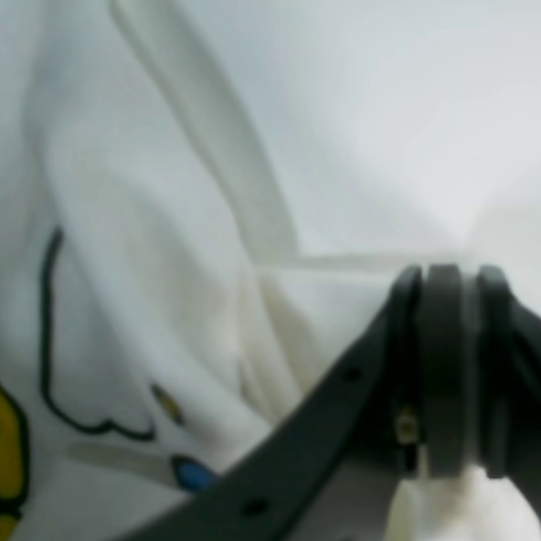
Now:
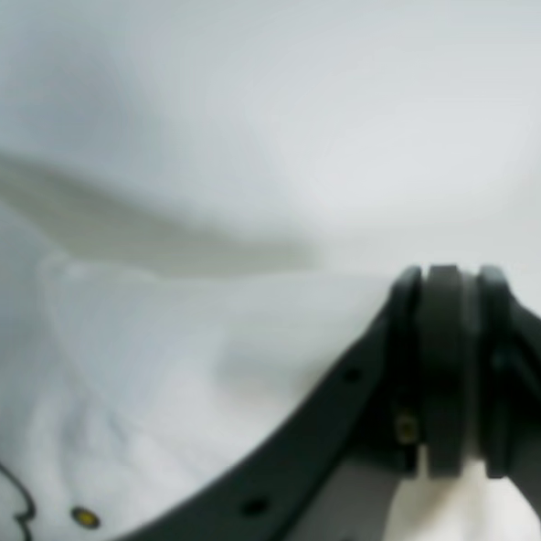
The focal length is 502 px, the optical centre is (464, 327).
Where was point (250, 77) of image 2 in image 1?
out of view
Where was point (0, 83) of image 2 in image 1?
out of view
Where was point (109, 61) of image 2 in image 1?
out of view
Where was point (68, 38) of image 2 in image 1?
out of view
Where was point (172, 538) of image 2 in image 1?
on the gripper
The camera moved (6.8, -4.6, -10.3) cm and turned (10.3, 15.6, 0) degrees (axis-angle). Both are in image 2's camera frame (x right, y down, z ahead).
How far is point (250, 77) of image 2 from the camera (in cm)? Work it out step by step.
Match in image 1: out of view, so can't triangulate
Estimated depth ≈ 27.5 cm
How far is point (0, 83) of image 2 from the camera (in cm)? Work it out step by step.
Match in image 1: out of view, so can't triangulate
Estimated depth ≈ 25.3 cm
